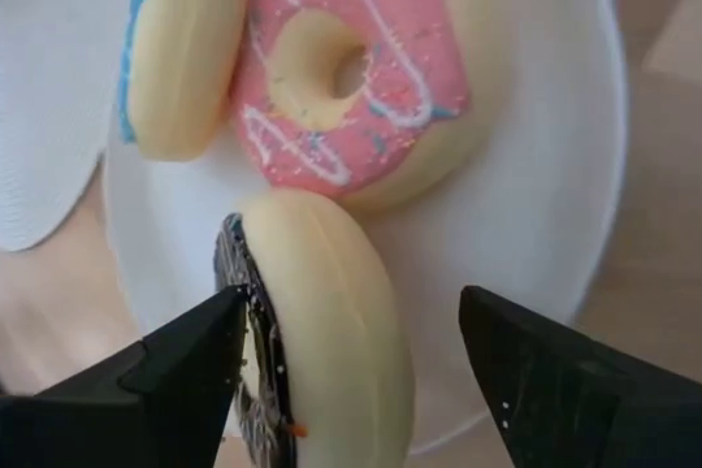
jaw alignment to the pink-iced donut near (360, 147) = 1 mm to the left, 39 mm up
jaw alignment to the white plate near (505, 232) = 35 mm to the right, 19 mm up
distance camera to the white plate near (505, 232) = 107 mm
